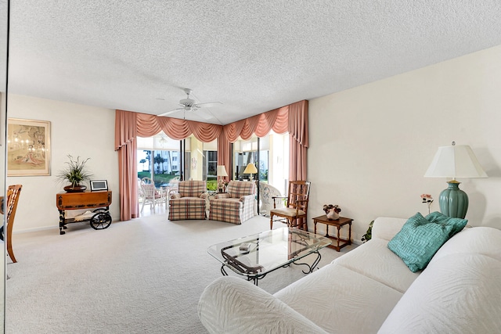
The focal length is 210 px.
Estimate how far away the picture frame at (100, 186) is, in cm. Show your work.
Edge pixels: (90, 185), (108, 184)
Real size ≈ 38.2 cm
Size in the image = √((108 - 90)² + (185 - 184)²) = 18 px
Distance from the camera = focal length · real size / size in the image = 210 · 38.2 / 18 = 445.7 cm
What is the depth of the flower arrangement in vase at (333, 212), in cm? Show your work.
Edge pixels: (323, 210), (341, 210)
Real size ≈ 28.0 cm
Size in the image = 341 - 323 = 18 px
Distance from the camera = focal length · real size / size in the image = 210 · 28.0 / 18 = 326.7 cm
